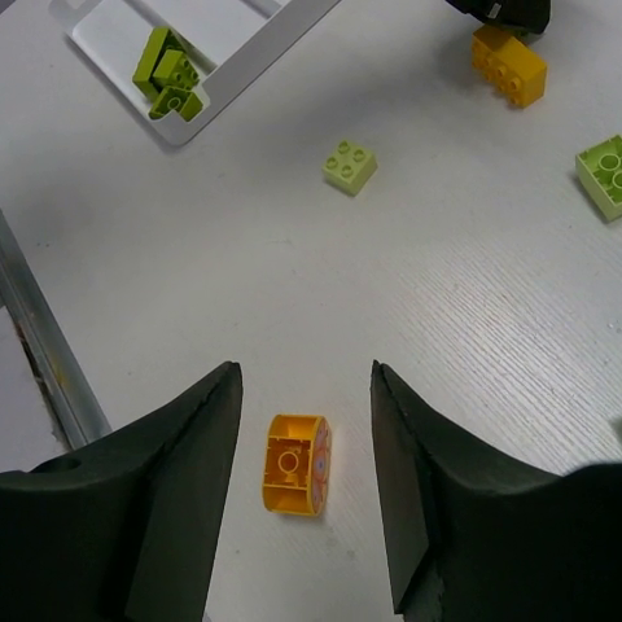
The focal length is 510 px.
If the gripper stays where it is, which is farther from its fingertips, the shallow white divided plastic tray @ (246, 48) or the orange-yellow lego @ (509, 65)? -> The shallow white divided plastic tray.
Does the distance from the fingertips to the lime green lego @ (618, 182), in a straight line, come to at most 15 inches? Yes or no? -> Yes.
